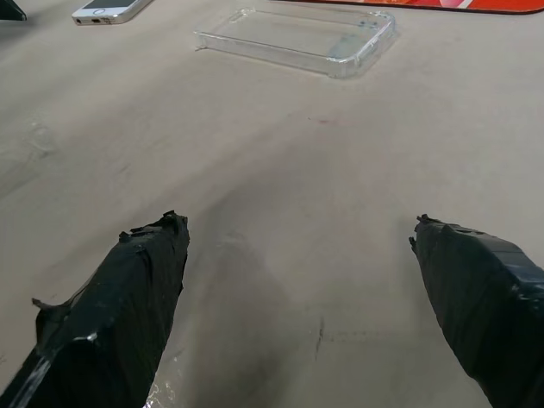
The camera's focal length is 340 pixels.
Of the surface at (309, 248) and the surface at (146, 96), which lies nearer to the camera? -> the surface at (309, 248)
Of the surface at (400, 180) and the surface at (513, 294), which lies nearer to the camera? -> the surface at (513, 294)
Of the surface at (453, 228) and the surface at (399, 261), which lies nearer to the camera? -> the surface at (453, 228)
Distance of the surface at (98, 285) from the lens? Measure in cm. No need to be exact. -> ~6 cm
distance the surface at (400, 180) and the surface at (399, 261)
Measure in cm. No need to be exact. -> ~3 cm
What's the spatial distance between the surface at (513, 294) and the surface at (98, 285)? Measure in cm. No need to be exact. -> ~7 cm
How far does the surface at (309, 248) sit from the surface at (453, 228)? Measure in cm. No need to be exact. -> ~5 cm
